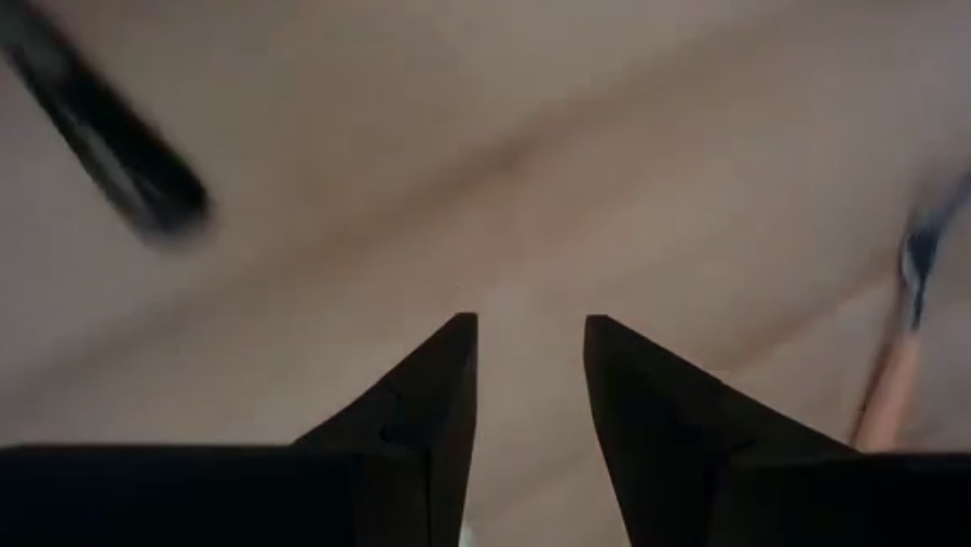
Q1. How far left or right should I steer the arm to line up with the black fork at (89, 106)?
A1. Left: 4.0 inches

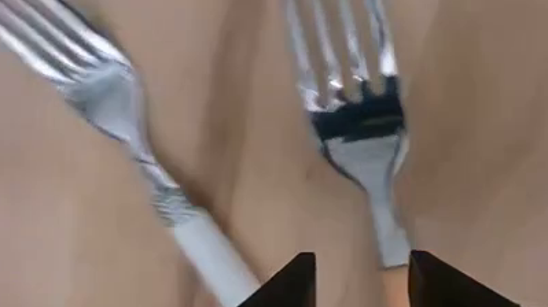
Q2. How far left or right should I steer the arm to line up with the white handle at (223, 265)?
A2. Left: 1.7 inches

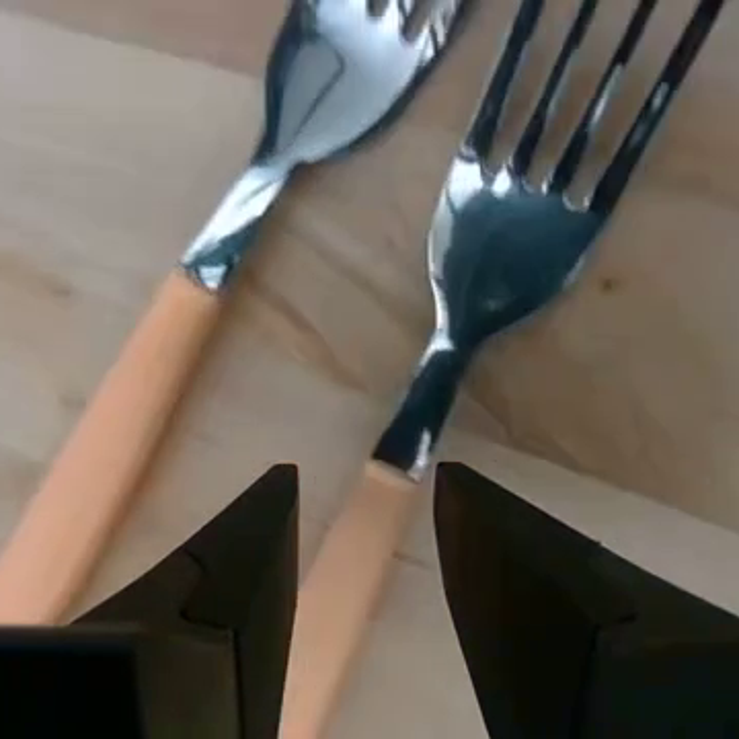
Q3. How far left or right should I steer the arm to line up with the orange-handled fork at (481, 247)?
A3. Right: 0.6 inches

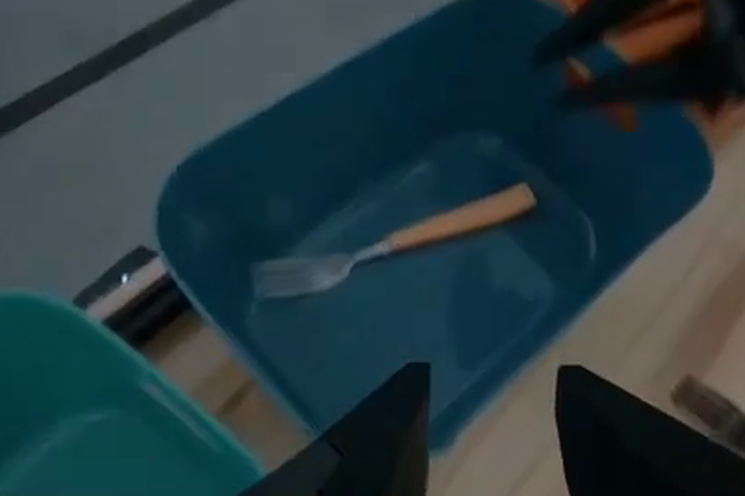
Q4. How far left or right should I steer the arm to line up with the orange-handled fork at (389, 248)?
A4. Left: 2.0 inches

